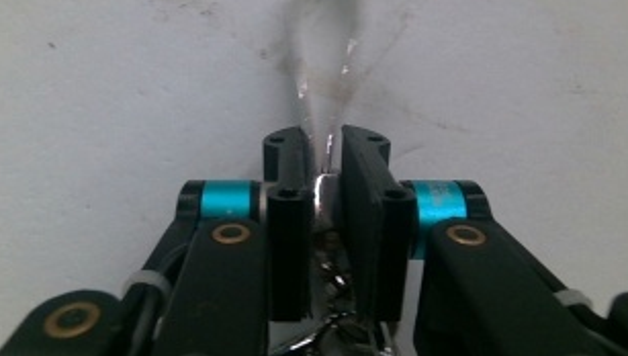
The camera depth at the spot at pixel (86, 207) is 4.3 inches.
For the spot at pixel (314, 136) versus the spoon located at (322, 70), the deeper object is the spoon located at (322, 70).
Of the spot at pixel (334, 152) and the spot at pixel (434, 99), the one with the larger depth is the spot at pixel (434, 99).
From where the picture was taken, the spot at pixel (475, 48) is about 5.3 inches away.
